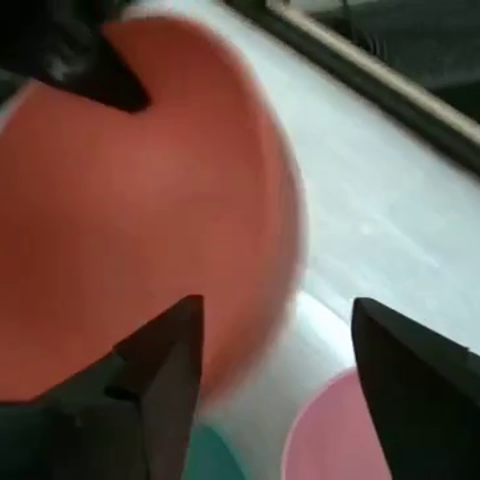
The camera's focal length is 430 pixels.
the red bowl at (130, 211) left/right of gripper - left
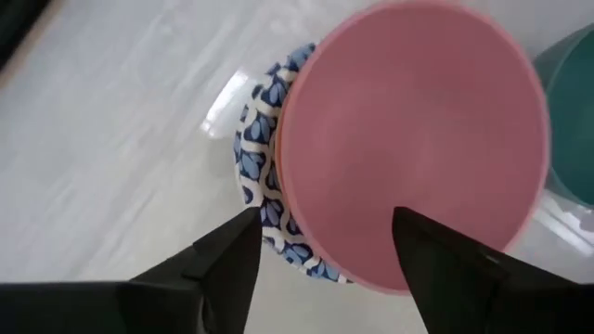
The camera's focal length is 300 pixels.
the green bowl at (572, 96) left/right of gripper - right
